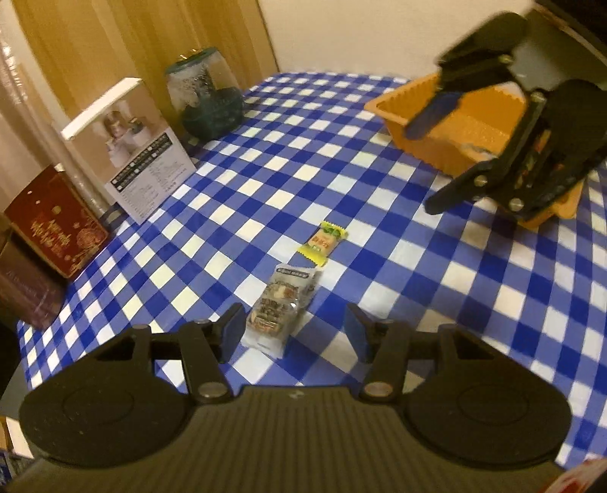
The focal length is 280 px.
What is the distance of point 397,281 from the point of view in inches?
9.47

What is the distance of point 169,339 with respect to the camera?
0.089m

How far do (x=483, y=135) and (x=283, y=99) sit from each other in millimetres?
386

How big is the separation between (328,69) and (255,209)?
1.487 feet

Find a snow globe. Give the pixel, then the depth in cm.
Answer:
(207, 99), 42.4 cm

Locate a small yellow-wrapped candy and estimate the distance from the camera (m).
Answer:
(323,245), 0.272 m

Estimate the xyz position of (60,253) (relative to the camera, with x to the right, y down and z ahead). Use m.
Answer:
(-0.355, 0.020, 0.318)

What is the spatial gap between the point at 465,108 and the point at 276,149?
12.47 inches

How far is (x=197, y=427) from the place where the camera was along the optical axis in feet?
0.153

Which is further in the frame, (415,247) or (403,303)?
(415,247)

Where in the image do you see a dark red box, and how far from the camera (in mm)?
[53, 224], 297 mm

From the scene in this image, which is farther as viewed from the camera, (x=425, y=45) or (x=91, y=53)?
(x=425, y=45)

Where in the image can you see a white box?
(131, 152)

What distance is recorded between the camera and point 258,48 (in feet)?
1.911

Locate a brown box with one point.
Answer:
[27, 292]

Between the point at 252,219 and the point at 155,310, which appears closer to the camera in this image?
the point at 155,310

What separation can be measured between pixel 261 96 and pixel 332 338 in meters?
0.543

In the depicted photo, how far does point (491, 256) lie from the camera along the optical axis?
225mm

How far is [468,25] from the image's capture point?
1.027ft

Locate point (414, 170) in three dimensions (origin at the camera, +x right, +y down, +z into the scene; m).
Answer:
(0.147, -0.085, 0.320)

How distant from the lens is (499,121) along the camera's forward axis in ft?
1.046

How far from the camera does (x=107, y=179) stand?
32.7cm

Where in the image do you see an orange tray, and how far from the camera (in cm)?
(455, 125), 35.8 cm
